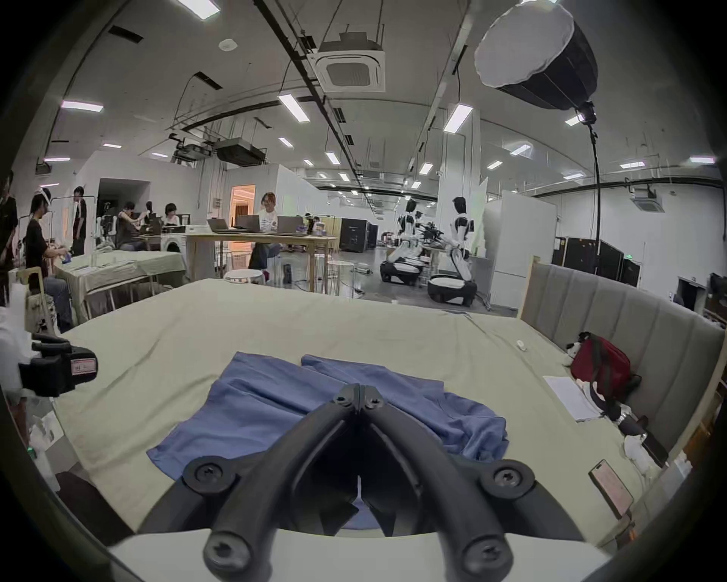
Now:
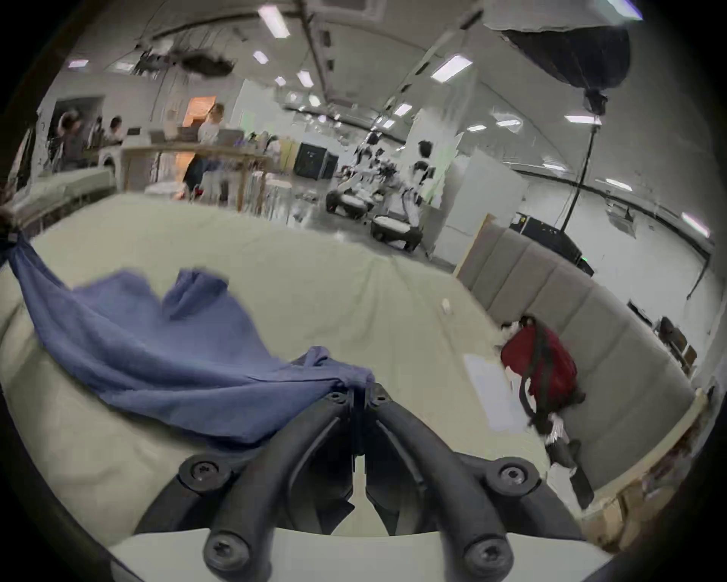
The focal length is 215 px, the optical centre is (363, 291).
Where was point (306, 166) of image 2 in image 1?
[351, 241]
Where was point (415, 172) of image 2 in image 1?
[457, 230]
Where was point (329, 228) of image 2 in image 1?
[390, 297]
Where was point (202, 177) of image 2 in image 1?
[267, 262]
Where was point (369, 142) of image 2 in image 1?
[408, 210]
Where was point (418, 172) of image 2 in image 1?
[460, 229]
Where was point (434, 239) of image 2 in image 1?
[488, 287]
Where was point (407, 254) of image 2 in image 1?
[468, 307]
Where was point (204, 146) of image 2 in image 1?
[268, 234]
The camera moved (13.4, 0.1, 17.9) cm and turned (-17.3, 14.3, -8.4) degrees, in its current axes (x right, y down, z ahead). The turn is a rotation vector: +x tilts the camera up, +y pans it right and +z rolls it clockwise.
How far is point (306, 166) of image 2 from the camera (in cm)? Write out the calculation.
Same point in image 1: (351, 241)
Lens distortion: too large to triangulate
Depth ≈ 674.8 cm
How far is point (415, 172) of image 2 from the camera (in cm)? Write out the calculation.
Same point in image 1: (457, 230)
Lens distortion: too large to triangulate
Depth ≈ 239.5 cm
